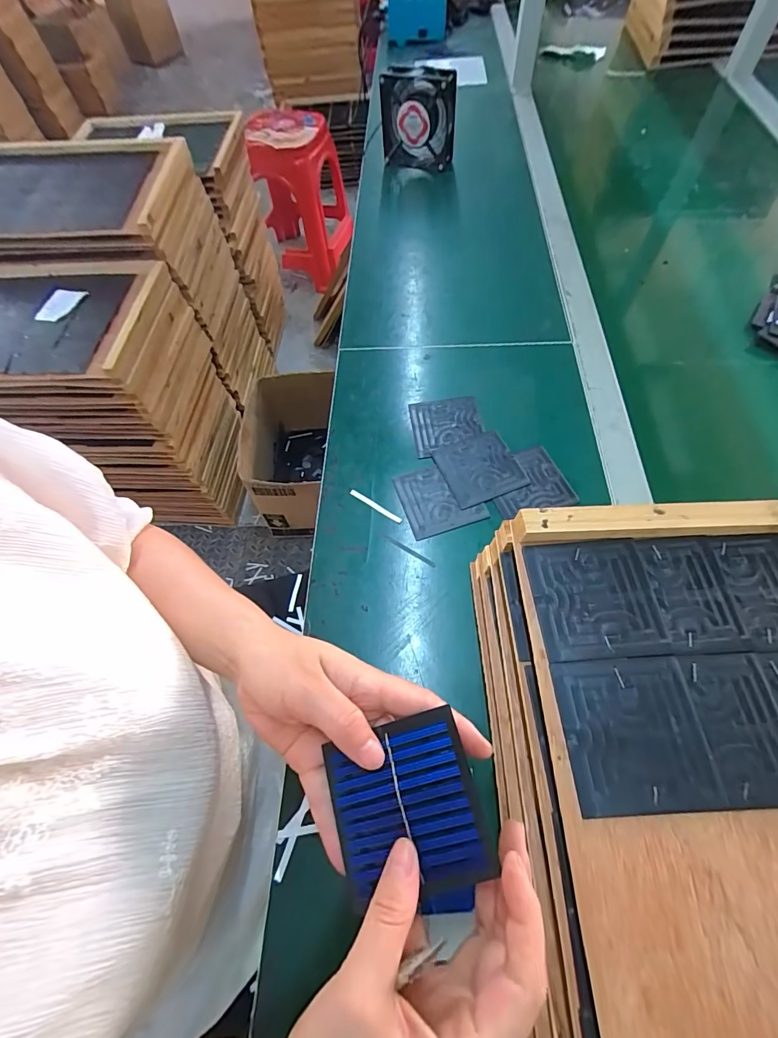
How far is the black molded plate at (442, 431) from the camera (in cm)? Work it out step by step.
Edges: (412, 433), (479, 416)
Actual size ≈ 8.0 cm
Size in the image = √((479 - 412)² + (433 - 416)²) = 69 px
Focal length ≈ 420 px
Distance = focal length × actual size / size in the image = 420 × 8.0 / 69 = 48.7 cm
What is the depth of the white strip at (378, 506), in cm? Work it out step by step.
Edges: (350, 491), (401, 523)
Actual size ≈ 6.4 cm
Size in the image = √((401 - 350)² + (523 - 491)²) = 60 px
Distance = focal length × actual size / size in the image = 420 × 6.4 / 60 = 44.8 cm
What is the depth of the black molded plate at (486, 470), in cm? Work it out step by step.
Edges: (445, 481), (512, 456)
Actual size ≈ 7.7 cm
Size in the image = √((512 - 445)² + (481 - 456)²) = 72 px
Distance = focal length × actual size / size in the image = 420 × 7.7 / 72 = 44.9 cm
